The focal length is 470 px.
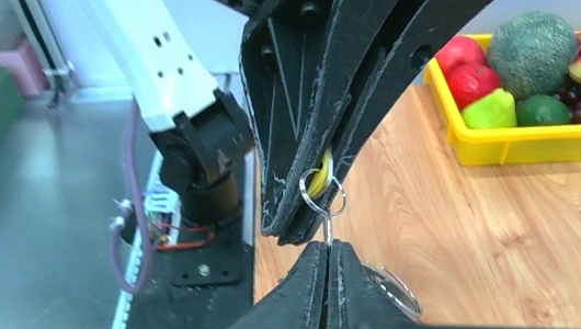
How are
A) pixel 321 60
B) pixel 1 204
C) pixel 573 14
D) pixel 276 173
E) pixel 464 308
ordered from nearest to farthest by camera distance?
pixel 321 60 < pixel 276 173 < pixel 464 308 < pixel 1 204 < pixel 573 14

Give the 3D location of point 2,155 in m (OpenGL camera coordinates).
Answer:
(-0.378, 0.011, -0.652)

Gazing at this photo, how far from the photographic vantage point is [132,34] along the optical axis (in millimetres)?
402

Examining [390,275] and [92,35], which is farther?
[92,35]

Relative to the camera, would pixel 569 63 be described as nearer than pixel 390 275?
No

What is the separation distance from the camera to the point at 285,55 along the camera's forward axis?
0.580 ft

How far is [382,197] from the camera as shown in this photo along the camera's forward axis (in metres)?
0.557

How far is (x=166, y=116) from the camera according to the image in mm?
419

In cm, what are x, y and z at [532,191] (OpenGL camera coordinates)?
(29.4, -3.2, -54.6)

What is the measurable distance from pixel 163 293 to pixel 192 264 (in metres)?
0.039

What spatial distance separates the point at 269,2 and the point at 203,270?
13.87 inches

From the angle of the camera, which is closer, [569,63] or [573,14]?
[569,63]

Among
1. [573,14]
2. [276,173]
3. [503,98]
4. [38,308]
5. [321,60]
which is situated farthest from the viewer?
[573,14]

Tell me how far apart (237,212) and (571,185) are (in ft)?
1.332

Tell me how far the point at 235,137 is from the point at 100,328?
219mm

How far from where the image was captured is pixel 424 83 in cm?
73.8

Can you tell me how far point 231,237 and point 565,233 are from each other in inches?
14.55

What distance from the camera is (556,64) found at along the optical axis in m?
0.601

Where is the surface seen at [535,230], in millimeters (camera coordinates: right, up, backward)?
(275, -74, -501)

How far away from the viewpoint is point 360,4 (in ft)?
0.470

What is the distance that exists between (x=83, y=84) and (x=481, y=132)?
0.603 m

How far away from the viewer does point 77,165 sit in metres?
0.628

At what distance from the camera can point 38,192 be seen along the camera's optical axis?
23.37 inches
